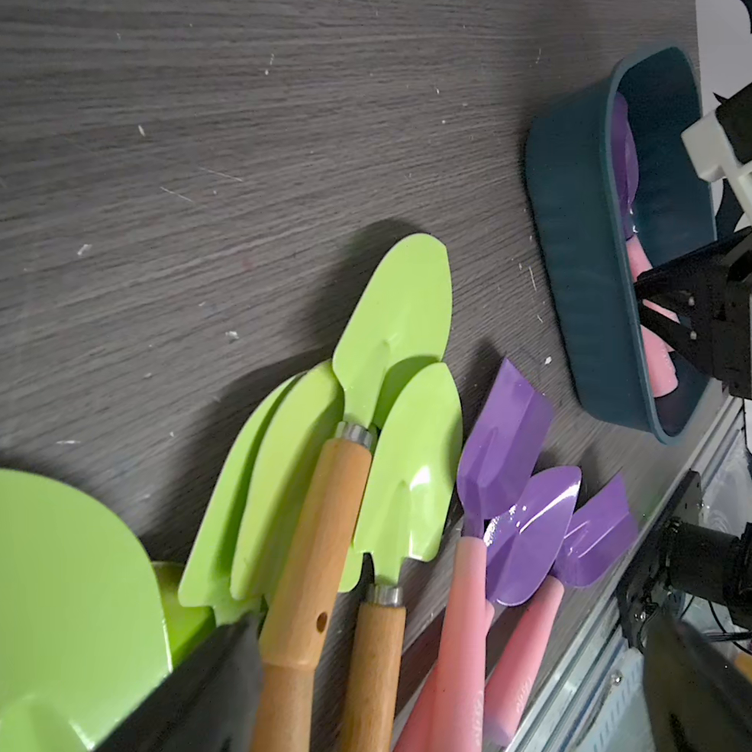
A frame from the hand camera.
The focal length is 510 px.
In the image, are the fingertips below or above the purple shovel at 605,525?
Below
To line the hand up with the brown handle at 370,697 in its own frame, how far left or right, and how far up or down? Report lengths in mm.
Left 30mm; down 130mm
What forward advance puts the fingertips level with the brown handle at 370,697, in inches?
3in
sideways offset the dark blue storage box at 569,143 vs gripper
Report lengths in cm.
Right 7cm
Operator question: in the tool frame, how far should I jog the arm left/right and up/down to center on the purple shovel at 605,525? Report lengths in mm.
Right 127mm; down 195mm
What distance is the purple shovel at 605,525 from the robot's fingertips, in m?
0.33m
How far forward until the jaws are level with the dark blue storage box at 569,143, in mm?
250mm
